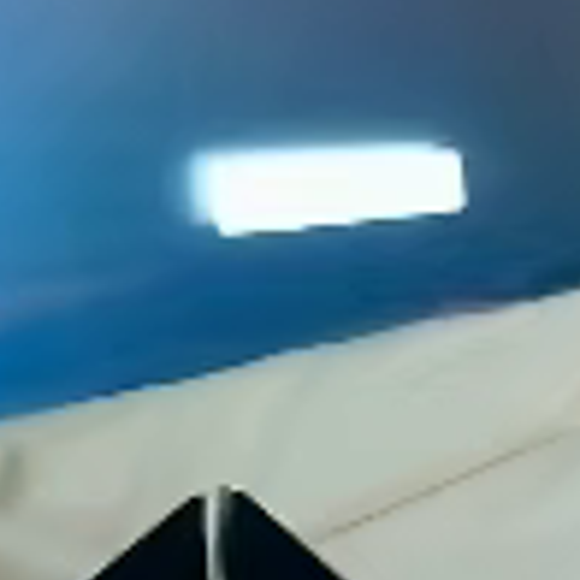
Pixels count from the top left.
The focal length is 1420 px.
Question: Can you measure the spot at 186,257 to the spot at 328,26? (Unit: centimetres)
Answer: About 11.3 cm, straight-line.

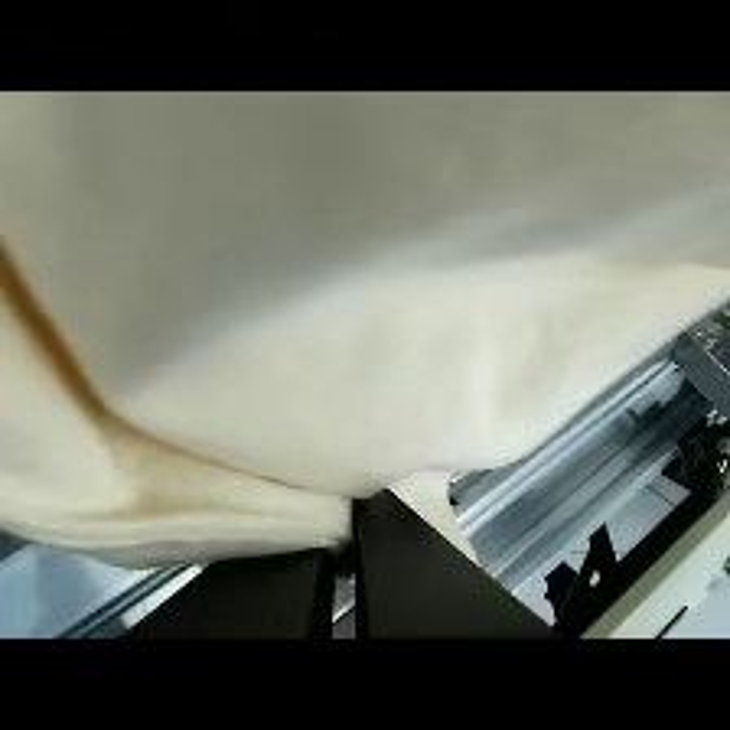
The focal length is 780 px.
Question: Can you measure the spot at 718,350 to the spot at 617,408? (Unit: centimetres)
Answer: About 5.7 cm, straight-line.

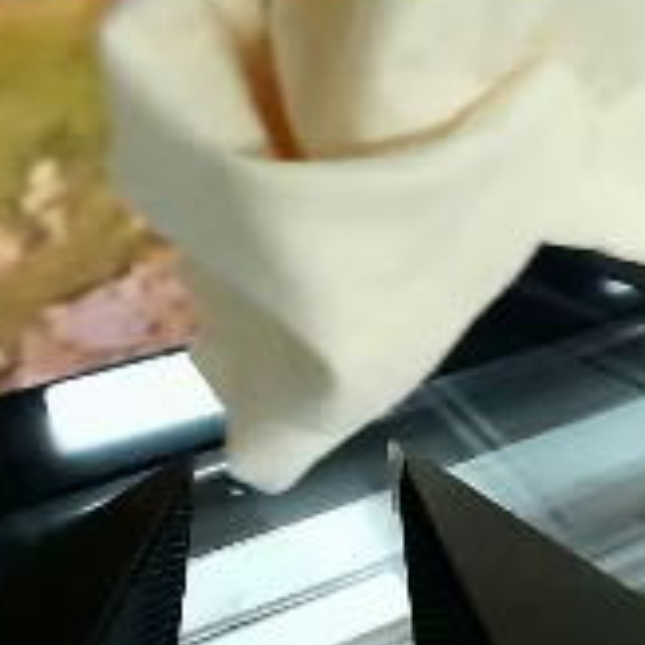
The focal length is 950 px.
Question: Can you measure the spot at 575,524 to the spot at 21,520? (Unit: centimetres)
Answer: About 25.5 cm, straight-line.

